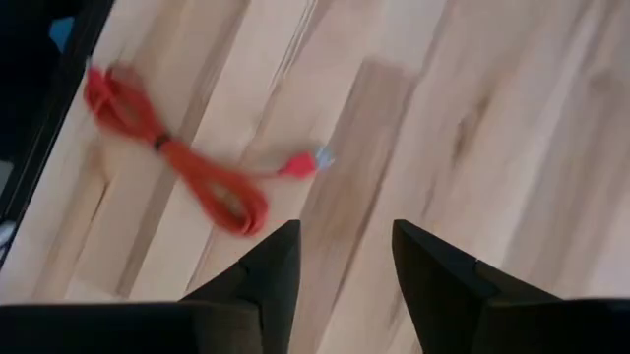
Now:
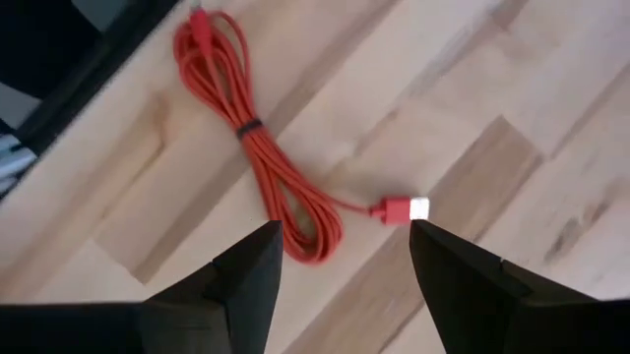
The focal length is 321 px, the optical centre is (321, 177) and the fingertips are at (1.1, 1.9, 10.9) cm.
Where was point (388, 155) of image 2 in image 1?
[285, 122]
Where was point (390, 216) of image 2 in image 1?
[302, 171]
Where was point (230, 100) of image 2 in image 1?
[140, 126]
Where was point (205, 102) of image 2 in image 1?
[122, 135]
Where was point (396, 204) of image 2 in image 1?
[300, 160]
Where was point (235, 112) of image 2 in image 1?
[145, 134]
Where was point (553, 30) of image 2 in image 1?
out of view
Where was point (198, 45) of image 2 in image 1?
[102, 93]
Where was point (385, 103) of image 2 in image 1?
[268, 83]
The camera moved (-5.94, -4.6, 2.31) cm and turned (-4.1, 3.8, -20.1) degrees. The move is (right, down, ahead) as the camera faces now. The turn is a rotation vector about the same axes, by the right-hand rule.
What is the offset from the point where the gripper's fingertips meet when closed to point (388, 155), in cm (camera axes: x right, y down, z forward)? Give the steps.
Same point in image 1: (285, 122)
Lens distortion: small
Without the rotation = (285, 122) rotated by (4.1, -3.8, 20.1) degrees = (289, 85)
Parallax in x = 289 - 388 = -99 px
Pixels from centre = 289 - 321 = -32 px
Depth = (focal length · move right - pixels from centre · move ahead) / parallax = (321 · (-5.94) - (-32) · 2.31) / (-99) = (-1906.74 - (-73.92)) / (-99) = -1832.82 / (-99) = 18.5 cm
Right of the camera = (x - centre x) · depth / focal length = (388 - 321) · 18.5 / 321 = 3.9 cm
Down from the camera = (y - centre y) · depth / focal length = (155 - 177) · 18.5 / 321 = -1.3 cm
Offset = (right, down, depth) - fingertips = (3.9, -1.3, 18.5) - (1.1, 1.9, 10.9) = (2.8, -3.2, 7.6) cm
Between the fingers? no
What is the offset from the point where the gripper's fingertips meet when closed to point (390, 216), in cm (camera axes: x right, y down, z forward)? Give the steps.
Same point in image 1: (302, 171)
Lens distortion: small
Without the rotation = (302, 171) rotated by (4.1, -3.8, 20.1) degrees = (288, 138)
Parallax in x = 288 - 390 = -102 px
Pixels from centre = 288 - 321 = -33 px
Depth = (focal length · move right - pixels from centre · move ahead) / parallax = (321 · (-5.94) - (-33) · 2.31) / (-102) = (-1906.74 - (-76.23)) / (-102) = -1830.51 / (-102) = 17.9 cm
Right of the camera = (x - centre x) · depth / focal length = (390 - 321) · 17.9 / 321 = 3.8 cm
Down from the camera = (y - centre y) · depth / focal length = (216 - 177) · 17.9 / 321 = 2.2 cm
Offset = (right, down, depth) - fingertips = (3.8, 2.2, 17.9) - (1.1, 1.9, 10.9) = (2.7, 0.3, 7.0) cm
Between the fingers? no
